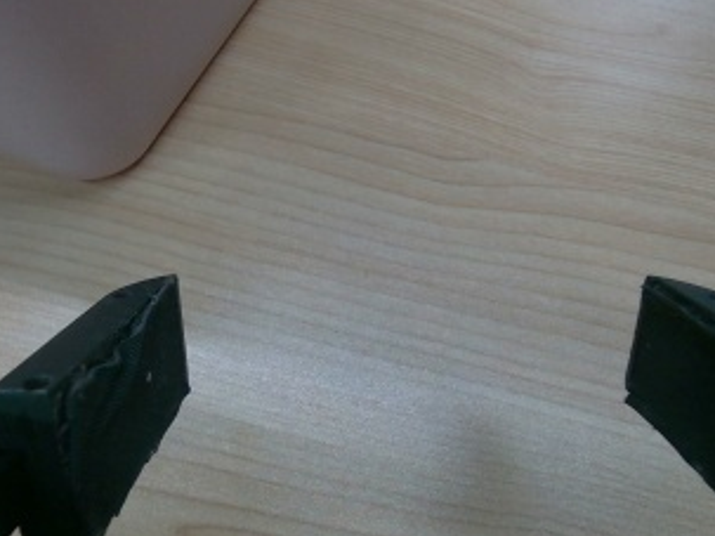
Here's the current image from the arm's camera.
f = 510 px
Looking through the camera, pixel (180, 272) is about six inches away.
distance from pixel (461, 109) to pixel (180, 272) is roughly four inches
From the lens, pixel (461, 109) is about seven inches away.
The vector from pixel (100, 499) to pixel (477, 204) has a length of five inches.
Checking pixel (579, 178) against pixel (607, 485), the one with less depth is pixel (607, 485).
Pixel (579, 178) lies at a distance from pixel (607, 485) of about four inches.
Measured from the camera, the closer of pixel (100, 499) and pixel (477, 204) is pixel (100, 499).
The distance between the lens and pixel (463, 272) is six inches.
